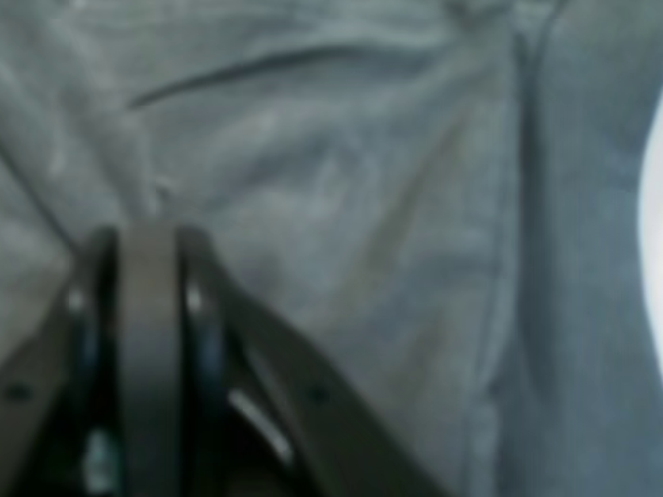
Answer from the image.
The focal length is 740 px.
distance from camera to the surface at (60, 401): 8.0 centimeters
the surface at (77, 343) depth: 8.8 centimeters
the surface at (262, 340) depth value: 9.2 centimeters
